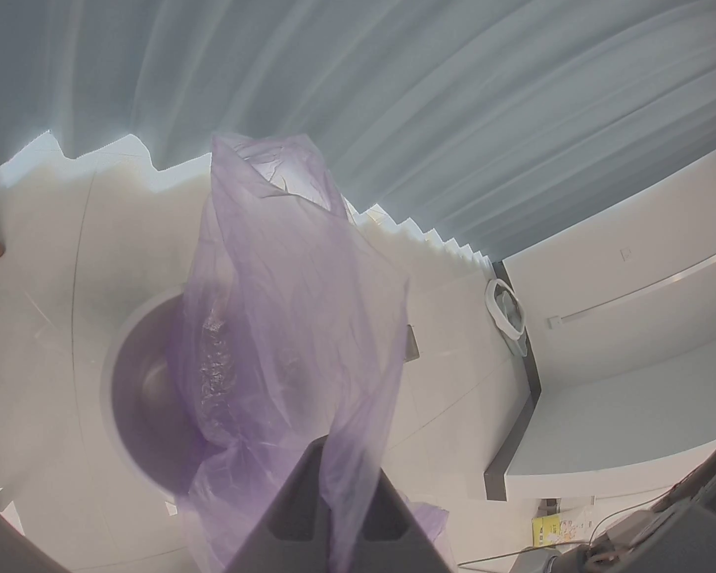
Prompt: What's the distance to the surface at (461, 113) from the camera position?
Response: 54.7 cm.

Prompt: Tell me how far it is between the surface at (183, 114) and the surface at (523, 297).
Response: 195.5 cm.

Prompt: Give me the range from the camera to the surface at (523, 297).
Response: 161.5 cm.

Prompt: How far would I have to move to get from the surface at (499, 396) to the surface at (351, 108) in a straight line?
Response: 132.9 cm.

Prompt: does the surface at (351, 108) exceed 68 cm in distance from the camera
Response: No.

